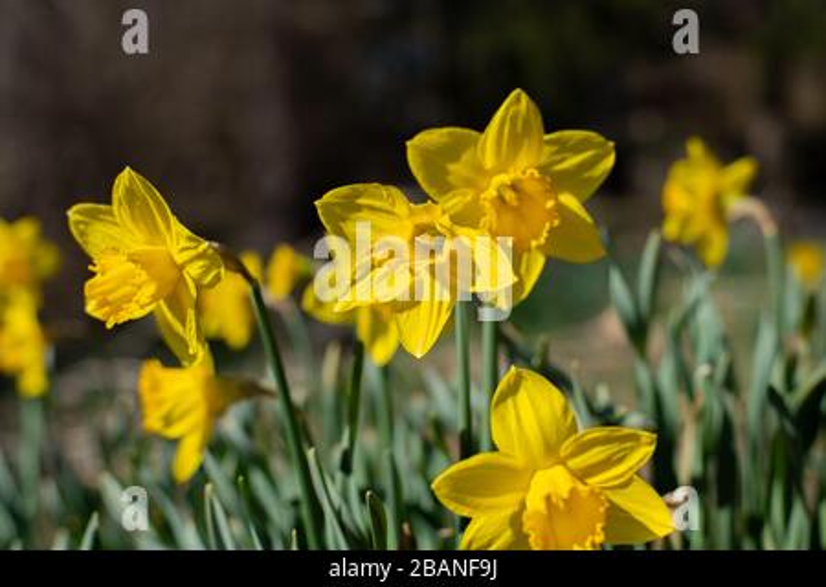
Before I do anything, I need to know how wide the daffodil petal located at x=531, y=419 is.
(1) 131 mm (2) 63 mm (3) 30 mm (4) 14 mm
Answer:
(3)
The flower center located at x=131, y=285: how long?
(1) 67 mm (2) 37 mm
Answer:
(2)
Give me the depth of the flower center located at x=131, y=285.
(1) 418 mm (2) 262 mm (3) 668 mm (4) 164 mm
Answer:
(3)
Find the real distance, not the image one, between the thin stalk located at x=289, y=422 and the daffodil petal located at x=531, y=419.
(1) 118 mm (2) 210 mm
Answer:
(1)
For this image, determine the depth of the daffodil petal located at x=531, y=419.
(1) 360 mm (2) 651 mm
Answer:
(2)
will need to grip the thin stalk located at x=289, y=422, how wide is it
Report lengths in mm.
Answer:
6 mm
